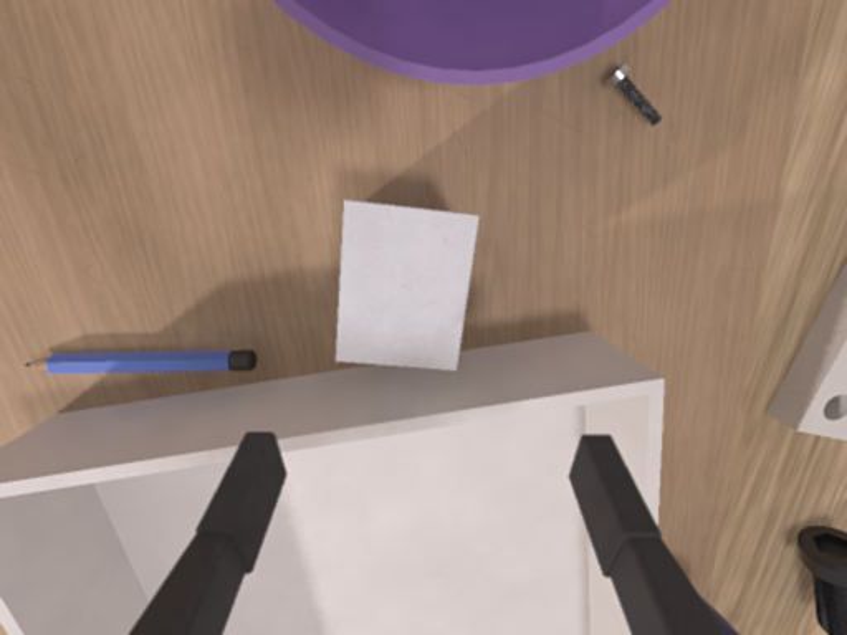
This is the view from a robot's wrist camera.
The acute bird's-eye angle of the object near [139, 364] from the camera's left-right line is 0 deg.
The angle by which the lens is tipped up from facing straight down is 17 deg.
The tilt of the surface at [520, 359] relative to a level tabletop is 90 deg.
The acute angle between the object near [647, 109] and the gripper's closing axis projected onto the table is 40 deg.
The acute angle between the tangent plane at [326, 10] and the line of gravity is 32 deg.
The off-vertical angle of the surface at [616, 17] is 30 deg.
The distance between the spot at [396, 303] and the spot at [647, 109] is 13.7 centimeters.
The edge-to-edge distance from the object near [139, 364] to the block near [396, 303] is 5.1 centimeters.
